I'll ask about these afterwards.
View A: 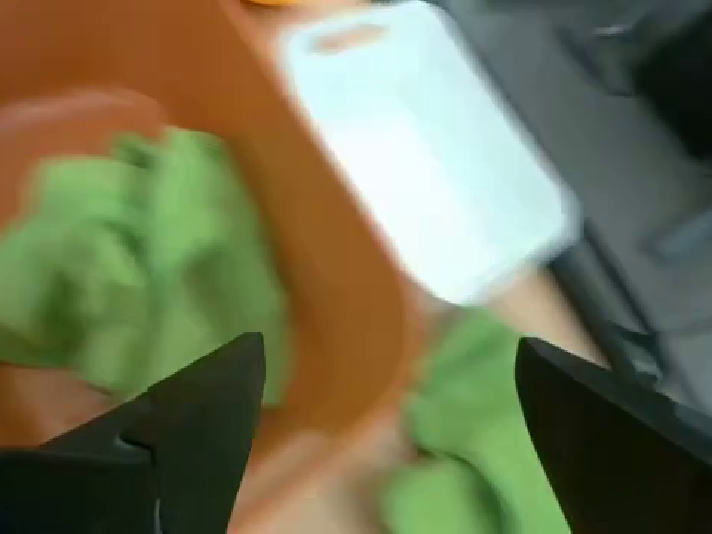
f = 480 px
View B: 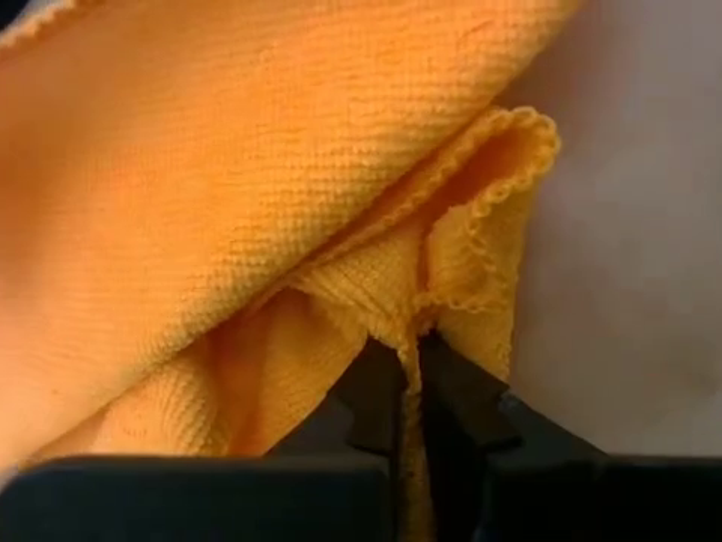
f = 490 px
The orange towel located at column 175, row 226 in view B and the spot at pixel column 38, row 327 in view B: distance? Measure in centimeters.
Best guess: 5cm.
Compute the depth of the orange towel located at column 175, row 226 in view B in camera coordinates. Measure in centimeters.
Its depth is about 11cm.
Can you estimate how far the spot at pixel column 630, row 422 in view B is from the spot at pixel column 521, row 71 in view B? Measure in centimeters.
7cm
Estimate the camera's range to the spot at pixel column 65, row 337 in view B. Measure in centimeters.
Close to 12cm.
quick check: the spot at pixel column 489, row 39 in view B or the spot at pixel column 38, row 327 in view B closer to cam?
The spot at pixel column 489, row 39 in view B, by the look of it.
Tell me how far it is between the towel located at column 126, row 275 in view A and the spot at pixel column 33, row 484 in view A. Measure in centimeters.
Looks like 20cm.
